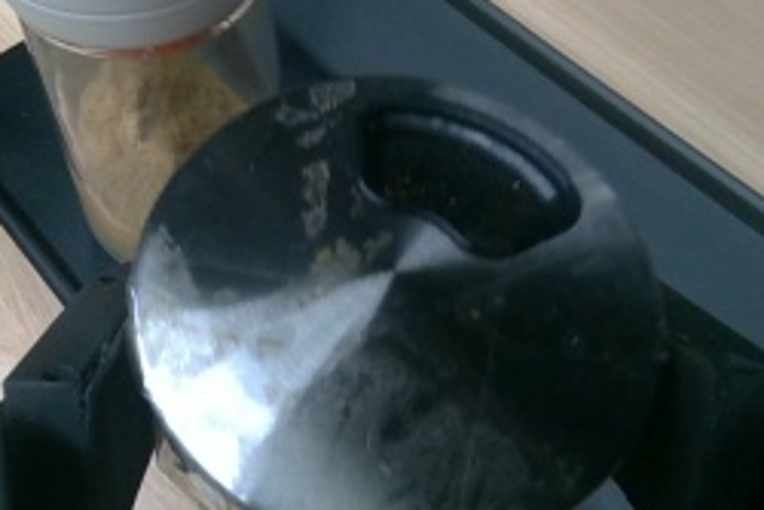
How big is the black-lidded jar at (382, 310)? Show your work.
Physical size ≈ 5.6 cm
Edges: (212, 140), (577, 505)
Apparent size = √((577 − 212)² + (505 − 140)²) = 516 px
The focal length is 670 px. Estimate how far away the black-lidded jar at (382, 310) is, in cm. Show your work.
Depth = focal length × physical size ÷ apparent size = 670 × 5.6 ÷ 516 = 7.3 cm
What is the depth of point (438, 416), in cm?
6.6
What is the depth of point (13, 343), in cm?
21.8
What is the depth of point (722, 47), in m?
0.273
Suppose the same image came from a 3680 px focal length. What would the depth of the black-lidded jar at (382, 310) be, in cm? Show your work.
Depth = focal length × physical size ÷ apparent size = 3680 × 5.6 ÷ 516 = 39.9 cm
